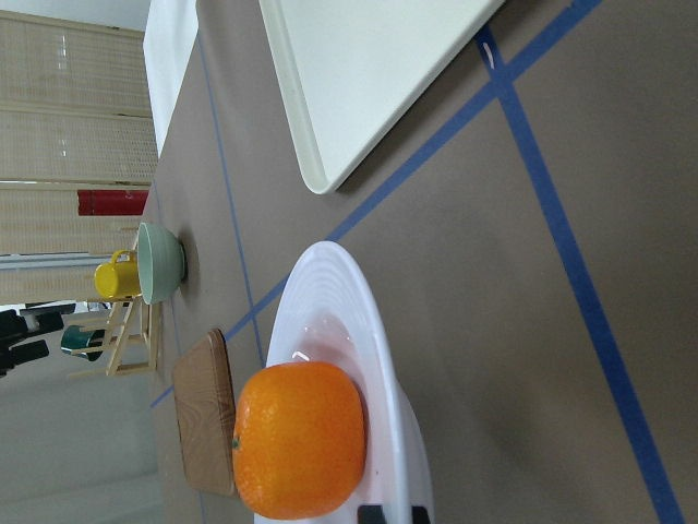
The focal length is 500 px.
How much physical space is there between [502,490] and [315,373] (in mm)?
127

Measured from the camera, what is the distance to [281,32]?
44.7 centimetres

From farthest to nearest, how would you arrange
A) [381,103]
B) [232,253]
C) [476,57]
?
1. [232,253]
2. [381,103]
3. [476,57]

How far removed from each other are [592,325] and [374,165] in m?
0.183

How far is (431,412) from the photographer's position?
1.011 feet

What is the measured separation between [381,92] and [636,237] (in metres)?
0.191

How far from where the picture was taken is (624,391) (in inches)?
7.94

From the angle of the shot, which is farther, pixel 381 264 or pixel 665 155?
pixel 381 264

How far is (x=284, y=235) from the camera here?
0.484 metres

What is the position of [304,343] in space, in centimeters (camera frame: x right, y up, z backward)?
(-2.4, -4.3, -26.1)

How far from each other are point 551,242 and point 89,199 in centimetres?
123.1

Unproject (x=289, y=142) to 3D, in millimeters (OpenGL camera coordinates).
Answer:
(-56, 108, -461)

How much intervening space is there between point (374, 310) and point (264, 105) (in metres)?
0.404

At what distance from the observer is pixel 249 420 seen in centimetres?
19.6

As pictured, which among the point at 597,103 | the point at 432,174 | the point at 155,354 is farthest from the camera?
the point at 155,354

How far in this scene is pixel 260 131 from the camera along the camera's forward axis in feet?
1.703

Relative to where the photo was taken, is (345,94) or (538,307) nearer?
(538,307)

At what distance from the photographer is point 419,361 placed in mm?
316

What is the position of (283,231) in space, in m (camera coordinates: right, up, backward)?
(-0.065, 0.027, -0.487)

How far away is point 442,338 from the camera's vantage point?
29.6 cm

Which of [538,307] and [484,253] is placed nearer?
[538,307]

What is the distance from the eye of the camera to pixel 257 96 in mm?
518

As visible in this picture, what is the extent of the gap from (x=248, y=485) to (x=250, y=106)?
1.423ft
